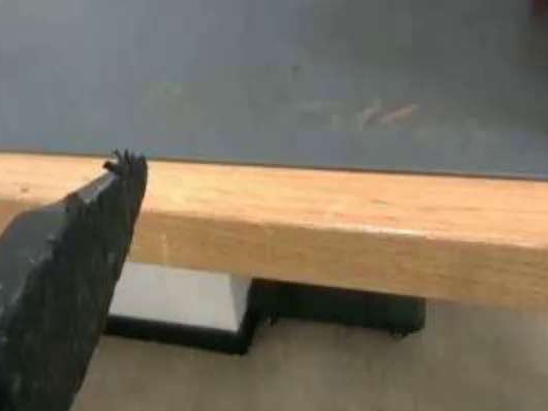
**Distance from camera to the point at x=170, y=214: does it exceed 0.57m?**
no

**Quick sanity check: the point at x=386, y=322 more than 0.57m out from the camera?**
yes

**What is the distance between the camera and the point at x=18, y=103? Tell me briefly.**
Close to 0.339m.

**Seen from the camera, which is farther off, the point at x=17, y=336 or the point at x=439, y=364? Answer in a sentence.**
The point at x=439, y=364 is the farther one.

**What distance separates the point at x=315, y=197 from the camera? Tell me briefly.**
Approximately 0.223m.

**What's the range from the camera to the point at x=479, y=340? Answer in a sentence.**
It's about 1.190m away.

